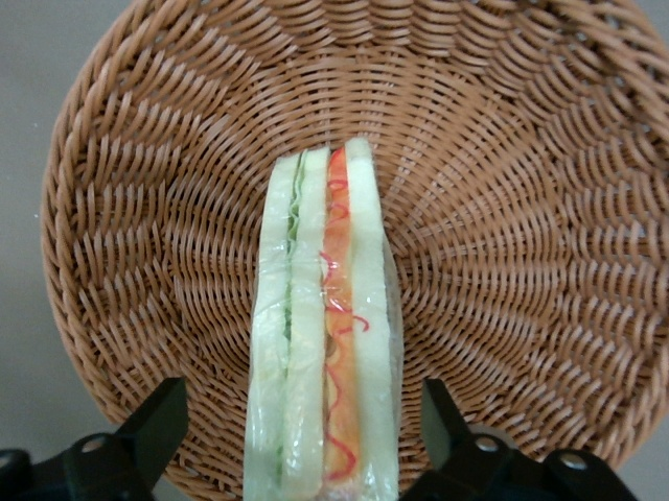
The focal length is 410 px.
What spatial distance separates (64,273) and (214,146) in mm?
94

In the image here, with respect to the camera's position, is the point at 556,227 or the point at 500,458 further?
the point at 556,227

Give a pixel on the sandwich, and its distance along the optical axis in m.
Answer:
(325, 346), 0.136 m

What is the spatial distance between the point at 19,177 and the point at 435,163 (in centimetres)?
23.8

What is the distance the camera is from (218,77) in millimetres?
191

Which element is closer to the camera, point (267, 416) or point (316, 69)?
point (267, 416)

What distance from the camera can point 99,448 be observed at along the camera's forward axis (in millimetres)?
103

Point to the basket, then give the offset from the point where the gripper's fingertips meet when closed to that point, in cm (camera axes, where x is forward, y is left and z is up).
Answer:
(502, 209), offset (3.8, -9.4, 7.6)

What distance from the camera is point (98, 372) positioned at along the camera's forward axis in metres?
0.202

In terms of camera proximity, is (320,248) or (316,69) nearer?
(320,248)

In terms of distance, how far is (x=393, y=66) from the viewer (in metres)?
0.192

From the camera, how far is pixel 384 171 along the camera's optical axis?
0.204 m

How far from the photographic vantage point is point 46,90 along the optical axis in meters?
0.222

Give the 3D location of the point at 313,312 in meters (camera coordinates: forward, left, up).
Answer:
(0.142, 0.008, -0.020)

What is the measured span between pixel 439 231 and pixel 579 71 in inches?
3.50

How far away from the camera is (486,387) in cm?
22.7

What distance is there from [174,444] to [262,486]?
0.122 ft

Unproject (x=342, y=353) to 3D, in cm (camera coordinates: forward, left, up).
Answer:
(13.5, -0.2, -3.2)

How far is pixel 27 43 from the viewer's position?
0.217m
